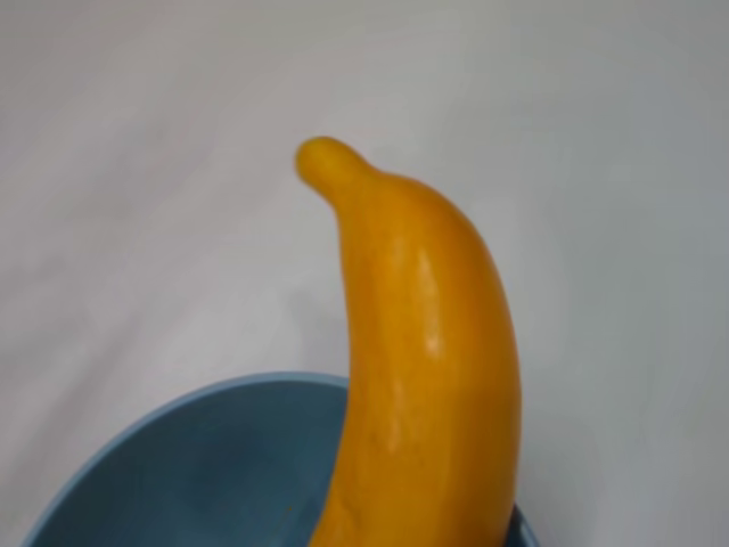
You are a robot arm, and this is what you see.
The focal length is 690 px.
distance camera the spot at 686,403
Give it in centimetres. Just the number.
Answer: 27
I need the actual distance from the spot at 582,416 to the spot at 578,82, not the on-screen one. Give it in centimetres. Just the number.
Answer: 19
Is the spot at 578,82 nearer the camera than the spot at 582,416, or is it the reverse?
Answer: spot at 582,416
